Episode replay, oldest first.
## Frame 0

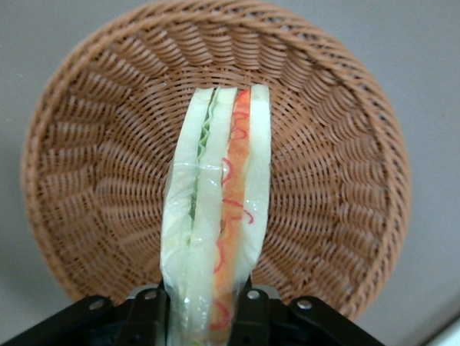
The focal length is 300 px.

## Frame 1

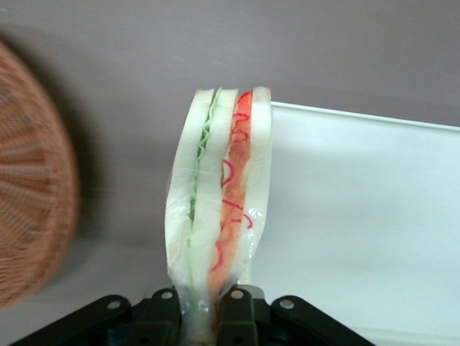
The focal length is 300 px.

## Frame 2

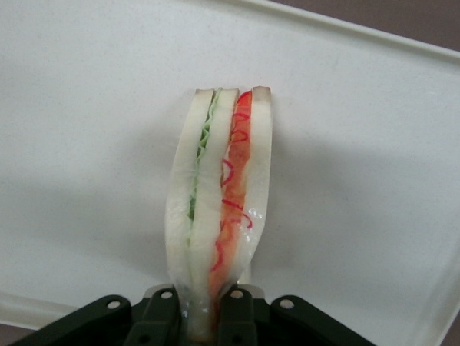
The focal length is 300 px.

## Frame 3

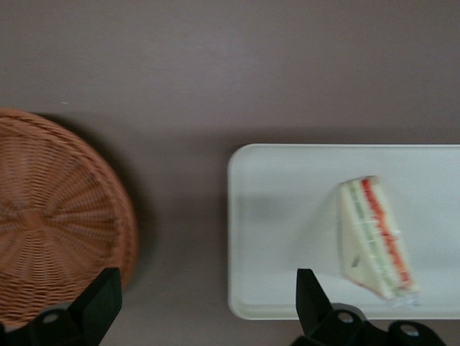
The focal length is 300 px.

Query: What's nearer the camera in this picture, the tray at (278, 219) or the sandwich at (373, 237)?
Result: The sandwich.
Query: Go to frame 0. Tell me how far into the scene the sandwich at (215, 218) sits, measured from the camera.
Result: Approximately 0.137 metres.
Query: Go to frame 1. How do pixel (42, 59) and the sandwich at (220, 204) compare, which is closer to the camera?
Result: The sandwich at (220, 204).
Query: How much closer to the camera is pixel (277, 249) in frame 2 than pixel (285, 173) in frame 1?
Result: 0.084 metres.
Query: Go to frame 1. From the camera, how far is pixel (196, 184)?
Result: Approximately 0.140 metres.
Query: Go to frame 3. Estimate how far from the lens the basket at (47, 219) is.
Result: Approximately 0.402 metres.
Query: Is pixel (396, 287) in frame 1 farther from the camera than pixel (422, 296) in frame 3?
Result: No.
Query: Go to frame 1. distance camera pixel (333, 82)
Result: Approximately 0.285 metres.
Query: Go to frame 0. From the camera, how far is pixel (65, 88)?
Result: Approximately 0.213 metres.
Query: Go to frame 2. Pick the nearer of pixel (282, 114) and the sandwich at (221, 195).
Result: The sandwich at (221, 195).
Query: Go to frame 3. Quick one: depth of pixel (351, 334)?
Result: Approximately 0.093 metres.
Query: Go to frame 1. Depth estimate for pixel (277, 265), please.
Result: Approximately 0.332 metres.
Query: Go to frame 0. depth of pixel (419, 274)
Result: Approximately 0.278 metres.
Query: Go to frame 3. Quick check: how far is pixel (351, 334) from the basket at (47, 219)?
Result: Approximately 0.421 metres.
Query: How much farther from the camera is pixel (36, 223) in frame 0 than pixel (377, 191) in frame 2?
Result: 0.032 metres.
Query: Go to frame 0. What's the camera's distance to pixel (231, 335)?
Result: Approximately 0.088 metres.
